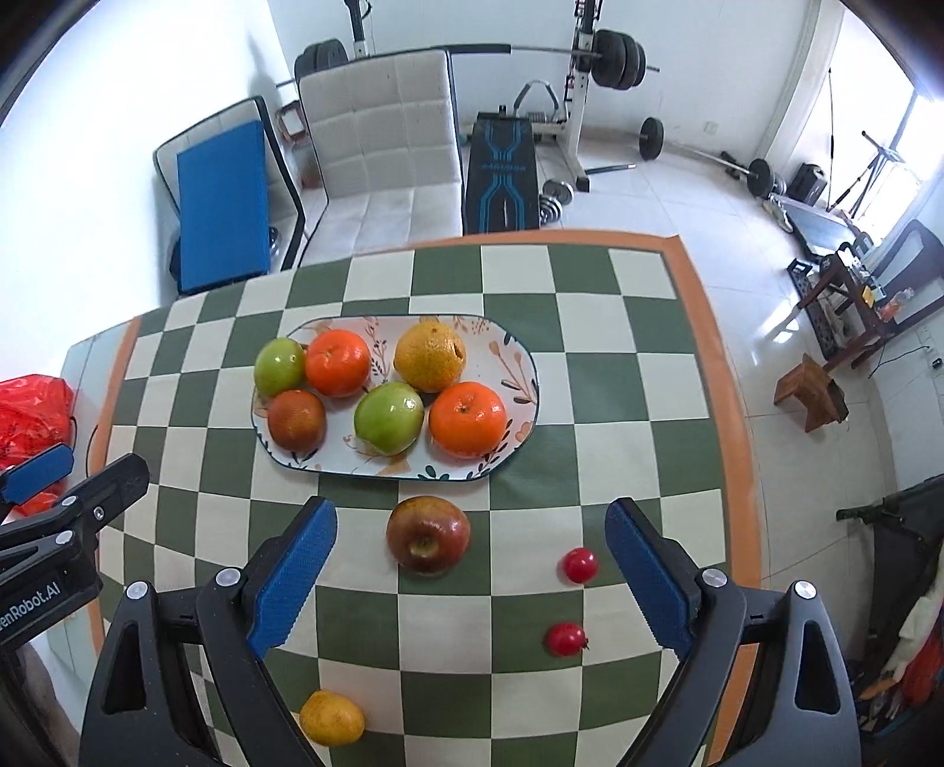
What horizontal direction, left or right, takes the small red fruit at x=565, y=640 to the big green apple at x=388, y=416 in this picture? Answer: Left.
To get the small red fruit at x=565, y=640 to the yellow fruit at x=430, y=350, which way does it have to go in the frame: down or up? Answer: Up.
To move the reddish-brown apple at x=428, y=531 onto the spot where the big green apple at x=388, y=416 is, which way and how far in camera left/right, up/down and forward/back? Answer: Left: 34 mm, up: 81 mm, forward: 34 mm.
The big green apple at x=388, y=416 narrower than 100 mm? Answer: Yes.
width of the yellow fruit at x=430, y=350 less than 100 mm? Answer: Yes.
